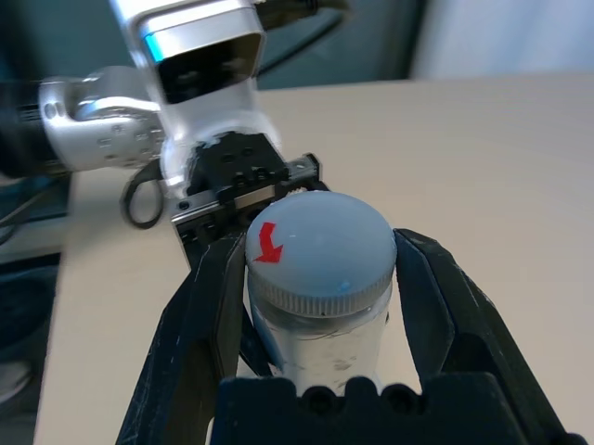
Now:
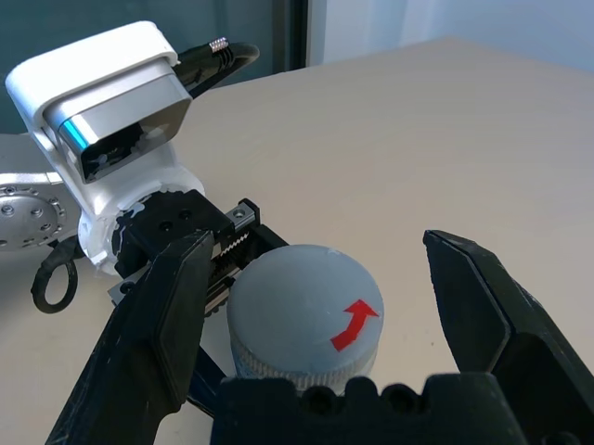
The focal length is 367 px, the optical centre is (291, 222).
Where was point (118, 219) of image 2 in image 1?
[193, 148]
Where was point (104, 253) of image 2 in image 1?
[178, 178]
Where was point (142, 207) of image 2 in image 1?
[215, 141]
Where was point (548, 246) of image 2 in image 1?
out of view
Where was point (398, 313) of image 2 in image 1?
hidden
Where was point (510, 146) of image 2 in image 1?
out of view
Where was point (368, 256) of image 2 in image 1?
hidden
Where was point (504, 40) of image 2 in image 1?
out of view
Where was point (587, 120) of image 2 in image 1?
out of view
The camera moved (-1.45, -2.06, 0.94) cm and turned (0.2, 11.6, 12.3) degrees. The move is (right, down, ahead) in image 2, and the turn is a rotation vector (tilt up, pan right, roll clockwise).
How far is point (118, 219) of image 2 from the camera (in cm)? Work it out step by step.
In image 1: (193, 148)
Lens distortion: small
Without the rotation = (193, 148) rotated by (-0.2, -11.6, -12.3) degrees = (93, 176)
Shift in y = 176 - 219 = -43 px
Pixels from centre = 176 - 222 = -46 px
Depth = (focal length * move down - pixels from centre * move ahead) / shift = (367 * (-2.06) - (-46) * 0.94) / (-43) = (-756.02 - (-43.24)) / (-43) = -712.78 / (-43) = 16.6 cm
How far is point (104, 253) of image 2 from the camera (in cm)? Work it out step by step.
In image 1: (178, 178)
Lens distortion: small
Without the rotation = (178, 178) rotated by (-0.2, -11.6, -12.3) degrees = (83, 211)
Shift in y = 211 - 253 = -42 px
Pixels from centre = 211 - 222 = -11 px
Depth = (focal length * move down - pixels from centre * move ahead) / shift = (367 * (-2.06) - (-11) * 0.94) / (-42) = (-756.02 - (-10.34)) / (-42) = -745.68 / (-42) = 17.8 cm
